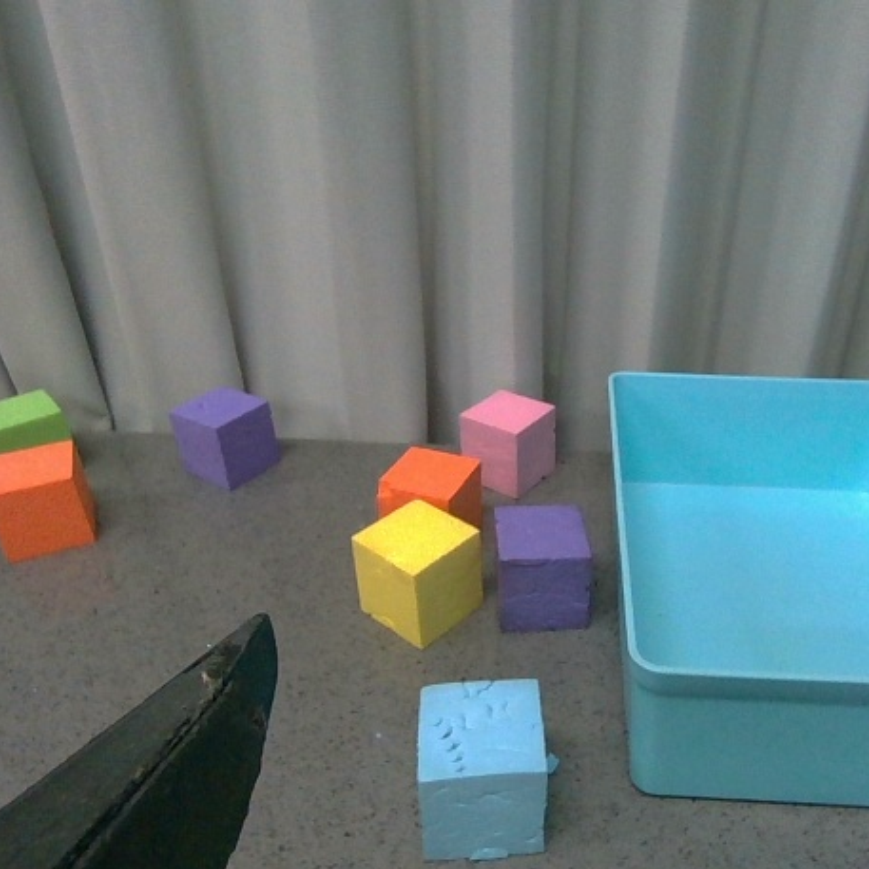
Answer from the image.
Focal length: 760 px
Exercise: find the lateral displacement from the fingertips to the block near x=419, y=556.
Answer:
left: 6.6 cm
How far to go forward till I'm level with the block near x=419, y=556?
Answer:
30.2 cm
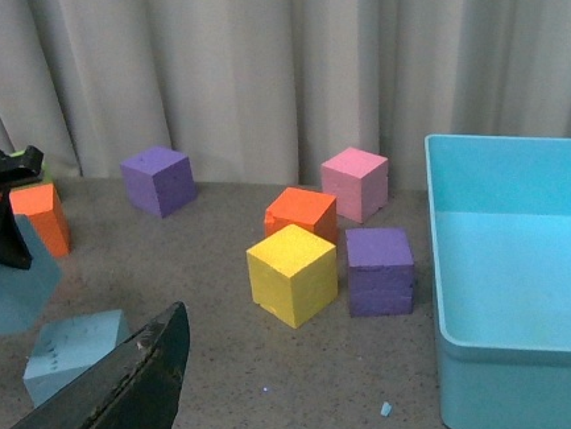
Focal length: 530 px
Exercise: find the lateral displacement from the fingertips to the block near x=293, y=277.
Answer:
left: 5.9 cm
How far to go forward till I'm level with the block near x=293, y=277?
Answer:
28.2 cm
